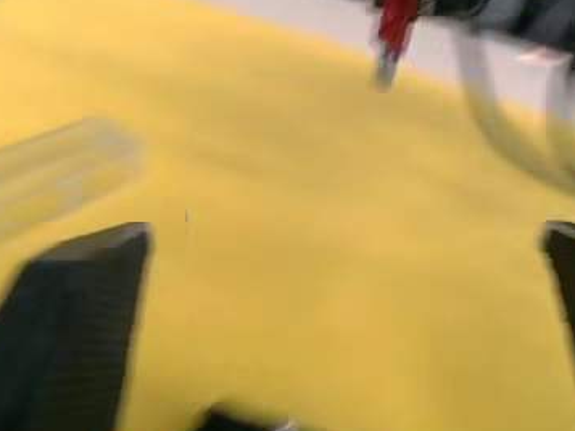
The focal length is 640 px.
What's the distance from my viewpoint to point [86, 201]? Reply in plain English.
The estimated depth of point [86, 201] from the camera is 13.0 in.
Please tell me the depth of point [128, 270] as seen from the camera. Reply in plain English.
The range from the camera to point [128, 270] is 3.6 in.
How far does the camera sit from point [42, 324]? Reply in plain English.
The camera's distance to point [42, 324] comes out to 2.6 in.
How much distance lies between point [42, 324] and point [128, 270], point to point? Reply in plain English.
The vector from point [42, 324] to point [128, 270] has a length of 1.0 in.
